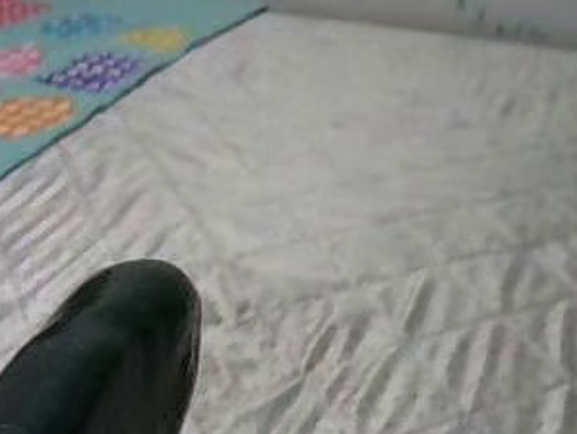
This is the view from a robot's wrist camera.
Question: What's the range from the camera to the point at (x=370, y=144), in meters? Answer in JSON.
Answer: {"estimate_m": 1.012}

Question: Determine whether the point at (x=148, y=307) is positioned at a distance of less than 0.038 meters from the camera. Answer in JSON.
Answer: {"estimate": false}

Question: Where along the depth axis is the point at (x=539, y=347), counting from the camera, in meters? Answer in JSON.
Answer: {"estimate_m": 0.649}

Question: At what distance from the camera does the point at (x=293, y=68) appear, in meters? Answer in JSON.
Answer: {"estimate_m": 1.258}

